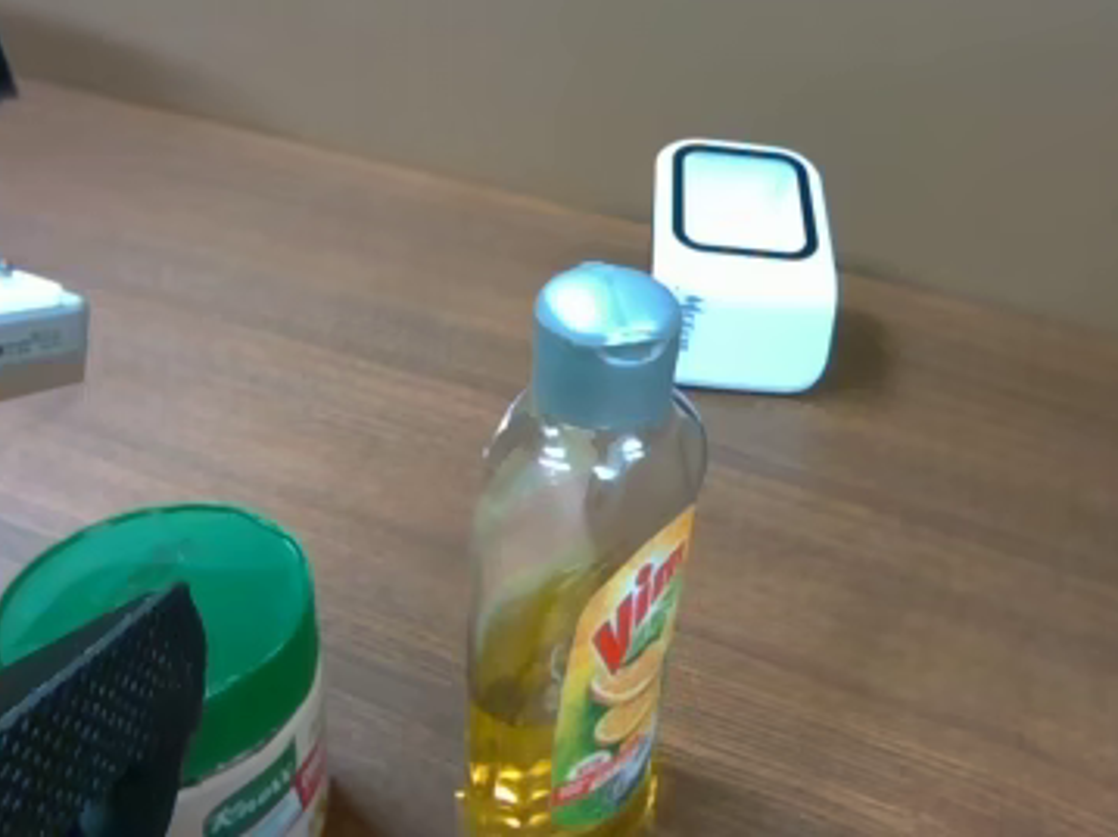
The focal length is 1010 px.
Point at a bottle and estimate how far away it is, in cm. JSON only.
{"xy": [599, 443], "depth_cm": 21.0}
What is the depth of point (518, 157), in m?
0.677
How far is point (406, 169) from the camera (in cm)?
70.5
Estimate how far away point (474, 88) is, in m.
0.666
